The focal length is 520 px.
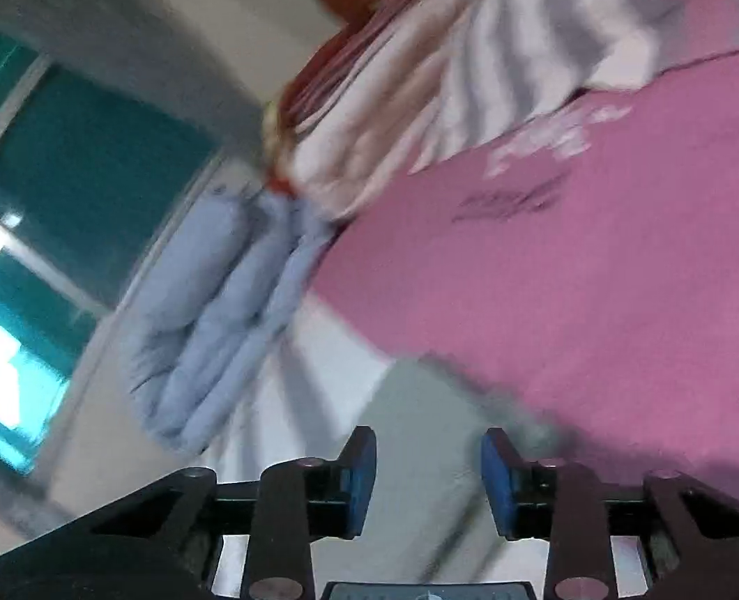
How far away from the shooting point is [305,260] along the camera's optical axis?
37.84 inches

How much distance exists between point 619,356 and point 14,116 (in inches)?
89.09

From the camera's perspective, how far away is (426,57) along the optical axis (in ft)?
2.947

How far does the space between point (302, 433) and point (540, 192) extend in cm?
30.8

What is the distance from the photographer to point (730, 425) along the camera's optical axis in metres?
0.135

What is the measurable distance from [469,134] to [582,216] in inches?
13.05

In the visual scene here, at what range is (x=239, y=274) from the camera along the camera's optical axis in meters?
0.956

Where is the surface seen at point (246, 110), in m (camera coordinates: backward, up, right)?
(-1.734, 0.677, -0.453)

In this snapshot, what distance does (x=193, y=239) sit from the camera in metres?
0.934

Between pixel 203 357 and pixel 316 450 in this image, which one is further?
pixel 203 357

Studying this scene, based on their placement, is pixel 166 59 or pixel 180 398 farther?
pixel 166 59

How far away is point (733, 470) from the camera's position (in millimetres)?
125

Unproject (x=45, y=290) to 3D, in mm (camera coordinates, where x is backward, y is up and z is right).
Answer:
(-1726, 43, -1267)

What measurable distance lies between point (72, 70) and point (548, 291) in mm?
2008

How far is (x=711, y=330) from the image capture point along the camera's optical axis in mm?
163

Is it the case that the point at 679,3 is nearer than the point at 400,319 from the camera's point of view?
Yes

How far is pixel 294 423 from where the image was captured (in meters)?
0.526

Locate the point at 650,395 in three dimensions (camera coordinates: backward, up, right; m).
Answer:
(-0.175, -0.037, 0.107)

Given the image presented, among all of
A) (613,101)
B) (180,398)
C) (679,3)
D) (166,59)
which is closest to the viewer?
(679,3)

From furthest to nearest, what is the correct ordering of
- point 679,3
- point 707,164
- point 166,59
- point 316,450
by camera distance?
point 166,59 > point 316,450 > point 679,3 > point 707,164

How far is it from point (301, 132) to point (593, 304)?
773mm

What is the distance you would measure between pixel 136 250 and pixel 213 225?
106.3 cm

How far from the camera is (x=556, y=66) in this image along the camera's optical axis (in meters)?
0.436
